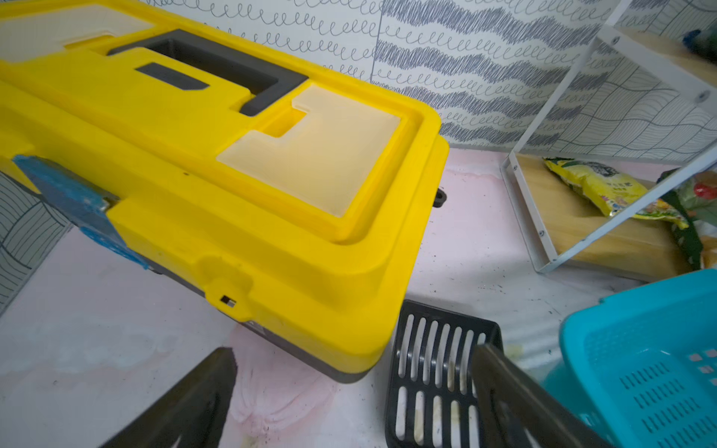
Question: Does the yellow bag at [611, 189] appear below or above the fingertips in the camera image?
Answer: Above.

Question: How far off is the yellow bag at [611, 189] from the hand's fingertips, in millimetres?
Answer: Roughly 437 mm.

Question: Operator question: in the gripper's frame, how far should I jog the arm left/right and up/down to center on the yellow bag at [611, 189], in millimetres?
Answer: Right: 350 mm and down: 32 mm.

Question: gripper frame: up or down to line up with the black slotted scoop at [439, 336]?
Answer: Down.

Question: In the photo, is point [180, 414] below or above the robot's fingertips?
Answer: Below.

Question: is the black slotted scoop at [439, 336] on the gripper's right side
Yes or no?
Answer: Yes.

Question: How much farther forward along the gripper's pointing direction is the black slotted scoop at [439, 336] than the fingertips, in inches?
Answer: Roughly 4.0 in.

